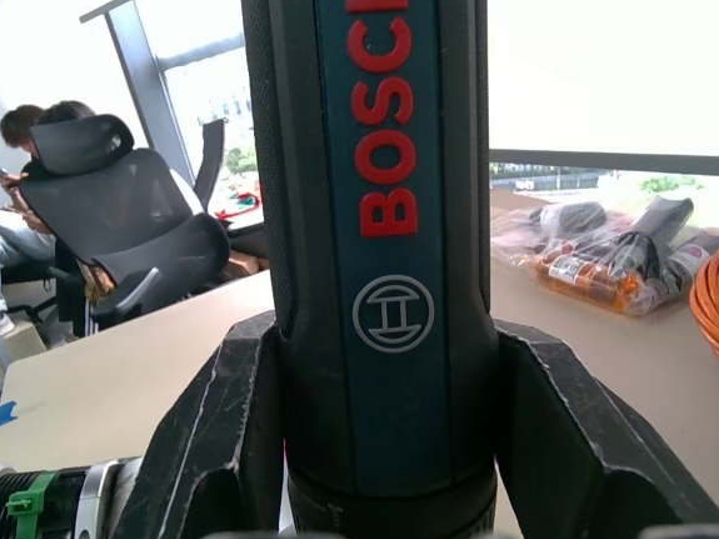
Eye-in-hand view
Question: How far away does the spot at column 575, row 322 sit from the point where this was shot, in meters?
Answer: ~0.464 m.

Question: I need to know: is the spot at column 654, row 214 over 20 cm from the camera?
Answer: Yes.

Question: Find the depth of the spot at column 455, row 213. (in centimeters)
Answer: ~6.7 cm.

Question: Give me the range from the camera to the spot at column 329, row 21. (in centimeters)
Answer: ~6.1 cm.

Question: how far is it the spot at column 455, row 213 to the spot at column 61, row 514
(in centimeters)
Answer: ~23.5 cm.

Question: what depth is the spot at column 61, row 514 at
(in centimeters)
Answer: ~21.1 cm.

